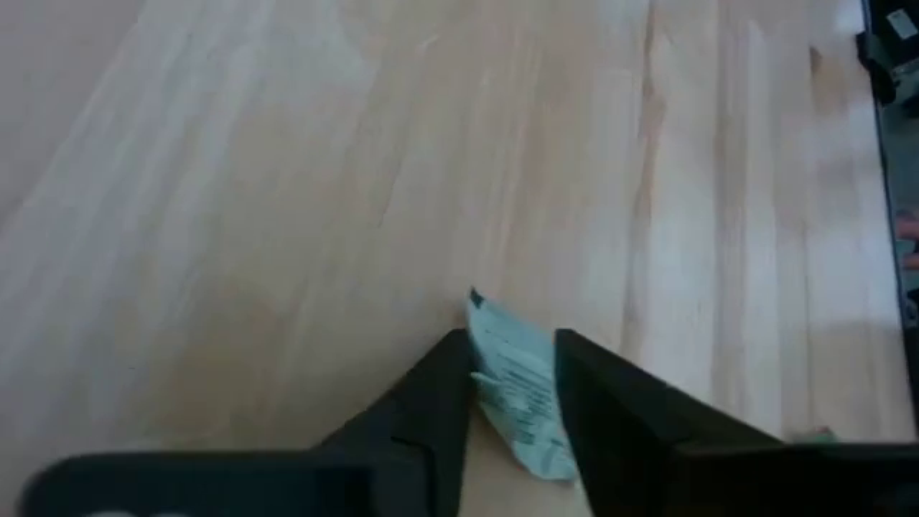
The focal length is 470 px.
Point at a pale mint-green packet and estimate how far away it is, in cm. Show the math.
Location: (514, 349)
Edge pixels: (503, 309), (534, 474)
Size in pixels = sqrt((534 - 503)^2 + (474 - 309)^2) = 168 px
Actual size: about 4.0 cm
Depth = focal length * actual size / size in pixels = 470 * 4.0 / 168 = 11.2 cm
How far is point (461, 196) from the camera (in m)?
0.122
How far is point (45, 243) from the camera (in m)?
0.077
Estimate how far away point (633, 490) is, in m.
0.066
